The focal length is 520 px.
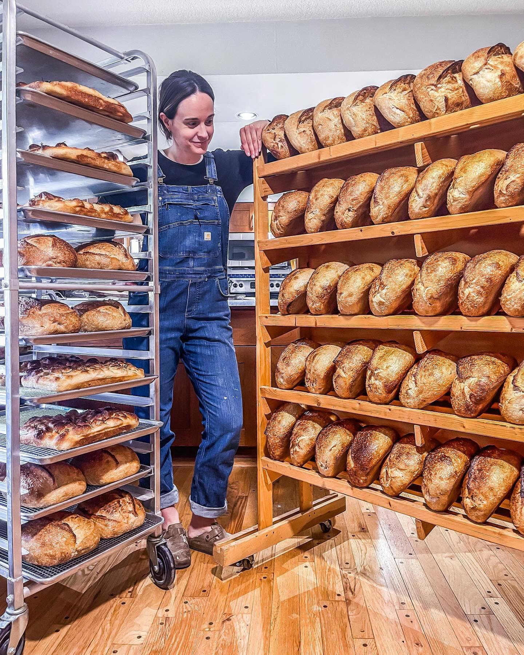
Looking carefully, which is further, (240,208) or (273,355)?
(240,208)

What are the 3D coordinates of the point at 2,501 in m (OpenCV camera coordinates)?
(-0.77, 0.52, 1.56)

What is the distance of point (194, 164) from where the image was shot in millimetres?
2160

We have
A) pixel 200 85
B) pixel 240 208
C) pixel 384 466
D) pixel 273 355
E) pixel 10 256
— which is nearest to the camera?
pixel 10 256

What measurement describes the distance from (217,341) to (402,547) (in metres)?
1.10

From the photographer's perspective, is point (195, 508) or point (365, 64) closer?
point (195, 508)

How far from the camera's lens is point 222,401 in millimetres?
2072

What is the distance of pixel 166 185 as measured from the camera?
2037 millimetres

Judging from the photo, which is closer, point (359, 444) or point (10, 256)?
point (10, 256)

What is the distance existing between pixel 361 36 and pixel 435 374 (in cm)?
286

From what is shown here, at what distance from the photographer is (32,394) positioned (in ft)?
4.98

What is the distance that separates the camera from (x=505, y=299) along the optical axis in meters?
1.33

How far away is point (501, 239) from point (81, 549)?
1.55m

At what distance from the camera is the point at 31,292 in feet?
7.17

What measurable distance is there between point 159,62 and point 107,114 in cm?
221

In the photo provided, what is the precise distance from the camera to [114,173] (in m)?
1.67

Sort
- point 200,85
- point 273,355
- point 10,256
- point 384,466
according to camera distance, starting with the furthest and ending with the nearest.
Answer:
point 273,355, point 200,85, point 384,466, point 10,256

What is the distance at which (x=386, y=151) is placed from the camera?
70.7 inches

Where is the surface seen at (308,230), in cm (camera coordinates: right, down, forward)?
(16, -34, 182)

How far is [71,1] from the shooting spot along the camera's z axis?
324 centimetres

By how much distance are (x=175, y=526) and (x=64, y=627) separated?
554 millimetres

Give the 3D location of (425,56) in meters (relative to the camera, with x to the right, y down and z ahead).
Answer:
(1.08, -1.79, 3.47)

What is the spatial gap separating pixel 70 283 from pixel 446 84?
122 cm
